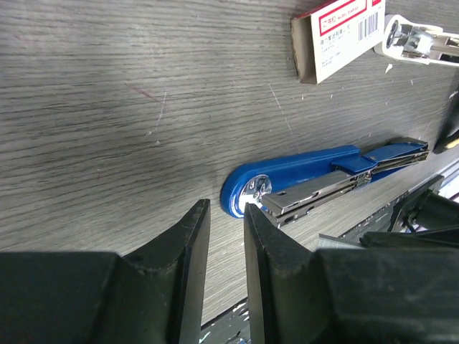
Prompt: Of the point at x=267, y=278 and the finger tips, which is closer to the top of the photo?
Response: the finger tips

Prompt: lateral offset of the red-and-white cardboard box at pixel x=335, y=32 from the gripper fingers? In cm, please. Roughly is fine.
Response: right 6 cm

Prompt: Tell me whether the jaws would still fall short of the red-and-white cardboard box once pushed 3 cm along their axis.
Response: yes

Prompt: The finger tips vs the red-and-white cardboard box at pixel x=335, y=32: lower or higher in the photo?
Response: lower

